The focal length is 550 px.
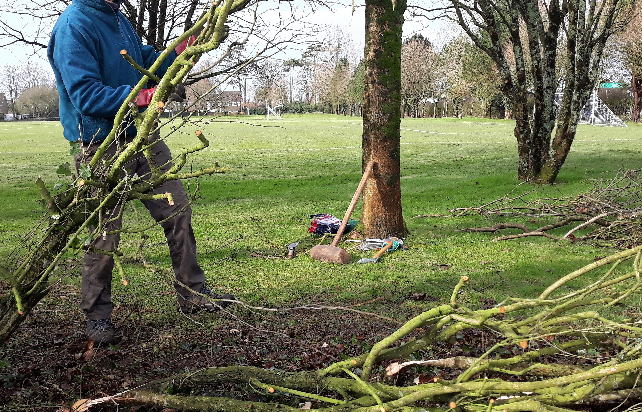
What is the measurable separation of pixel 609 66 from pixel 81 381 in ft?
181

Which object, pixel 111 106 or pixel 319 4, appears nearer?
pixel 111 106

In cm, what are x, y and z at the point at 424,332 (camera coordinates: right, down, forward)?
(58, 71, 311)

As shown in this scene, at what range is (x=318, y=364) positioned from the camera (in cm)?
334

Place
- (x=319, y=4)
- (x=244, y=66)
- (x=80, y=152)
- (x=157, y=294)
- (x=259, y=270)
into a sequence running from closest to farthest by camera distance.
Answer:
(x=244, y=66), (x=80, y=152), (x=157, y=294), (x=259, y=270), (x=319, y=4)

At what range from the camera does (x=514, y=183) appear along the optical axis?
11.1 m

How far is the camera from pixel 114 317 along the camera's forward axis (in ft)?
13.7

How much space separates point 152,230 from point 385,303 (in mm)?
4578

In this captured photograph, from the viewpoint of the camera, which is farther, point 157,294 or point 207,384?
point 157,294

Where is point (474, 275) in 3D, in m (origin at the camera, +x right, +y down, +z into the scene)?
(1.51, 0.68, 5.43)

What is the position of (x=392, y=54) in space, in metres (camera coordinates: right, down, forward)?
(0.81, -1.72, 6.24)

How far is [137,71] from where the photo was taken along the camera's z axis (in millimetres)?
3969

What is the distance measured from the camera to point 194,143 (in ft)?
76.0

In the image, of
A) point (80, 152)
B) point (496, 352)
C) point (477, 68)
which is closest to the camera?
point (80, 152)

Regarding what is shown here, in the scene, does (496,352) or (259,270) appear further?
(259,270)

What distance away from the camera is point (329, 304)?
477 cm

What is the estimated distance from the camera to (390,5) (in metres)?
6.17

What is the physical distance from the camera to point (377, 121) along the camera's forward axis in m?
6.40

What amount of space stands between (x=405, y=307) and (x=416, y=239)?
247 centimetres

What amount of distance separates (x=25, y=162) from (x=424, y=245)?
1781 centimetres

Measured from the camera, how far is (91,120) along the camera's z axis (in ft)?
11.5

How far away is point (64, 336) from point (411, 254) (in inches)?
147

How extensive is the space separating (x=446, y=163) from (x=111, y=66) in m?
14.4
